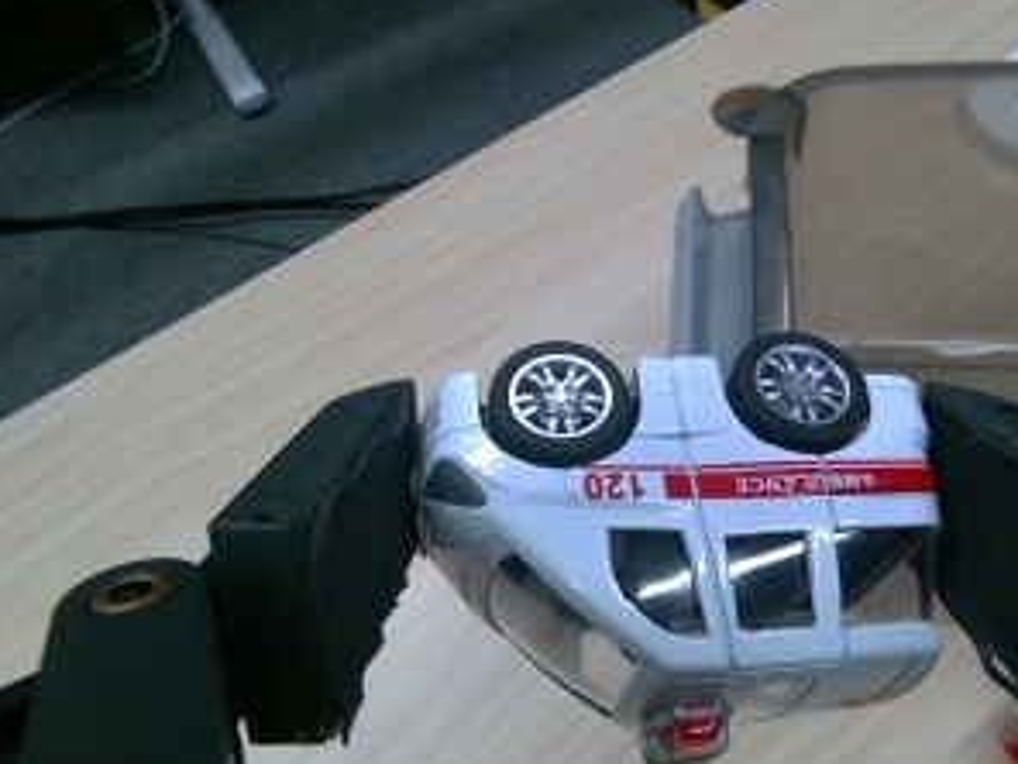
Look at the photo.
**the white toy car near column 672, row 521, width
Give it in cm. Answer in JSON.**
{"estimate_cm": 5.9}

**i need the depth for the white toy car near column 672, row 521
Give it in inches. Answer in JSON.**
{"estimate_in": 3.3}

